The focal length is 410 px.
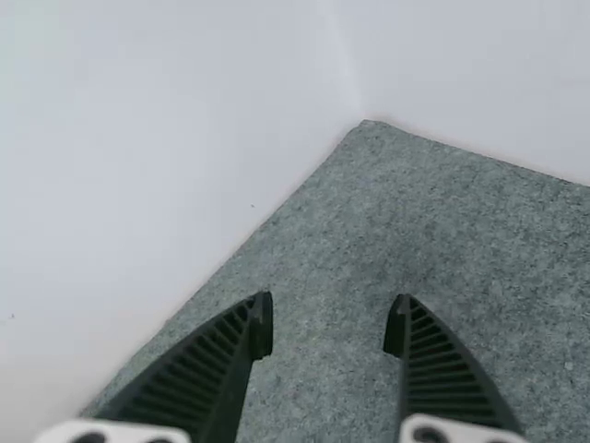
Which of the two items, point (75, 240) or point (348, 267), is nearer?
point (75, 240)

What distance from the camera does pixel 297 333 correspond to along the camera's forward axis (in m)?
0.383

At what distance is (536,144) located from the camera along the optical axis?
1.255ft

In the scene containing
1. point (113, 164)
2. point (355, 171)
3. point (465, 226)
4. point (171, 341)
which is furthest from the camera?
point (355, 171)

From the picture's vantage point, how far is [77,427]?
0.234 feet

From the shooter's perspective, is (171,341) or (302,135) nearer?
(171,341)

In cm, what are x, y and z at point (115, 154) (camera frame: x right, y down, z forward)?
(-15.8, -5.6, 34.8)

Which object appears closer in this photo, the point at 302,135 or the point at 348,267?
the point at 348,267

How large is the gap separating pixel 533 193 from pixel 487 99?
9.6cm

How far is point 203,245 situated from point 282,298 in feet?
0.345

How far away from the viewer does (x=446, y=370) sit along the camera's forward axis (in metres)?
0.090

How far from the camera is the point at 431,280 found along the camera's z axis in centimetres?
36.7

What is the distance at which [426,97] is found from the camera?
0.439 meters

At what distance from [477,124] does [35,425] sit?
51.3cm

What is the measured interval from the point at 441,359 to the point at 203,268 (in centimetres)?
38.6

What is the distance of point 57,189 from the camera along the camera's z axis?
0.329m

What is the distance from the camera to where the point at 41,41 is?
28.3cm

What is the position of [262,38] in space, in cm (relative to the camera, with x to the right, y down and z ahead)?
(-4.1, -17.5, 39.9)

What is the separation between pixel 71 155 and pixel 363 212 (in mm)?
269

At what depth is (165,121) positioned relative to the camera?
366 millimetres

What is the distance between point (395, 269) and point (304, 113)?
0.668 ft

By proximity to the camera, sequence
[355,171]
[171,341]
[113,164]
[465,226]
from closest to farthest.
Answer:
[113,164], [465,226], [171,341], [355,171]

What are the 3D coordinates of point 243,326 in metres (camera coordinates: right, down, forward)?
(-0.016, 0.027, 0.109)
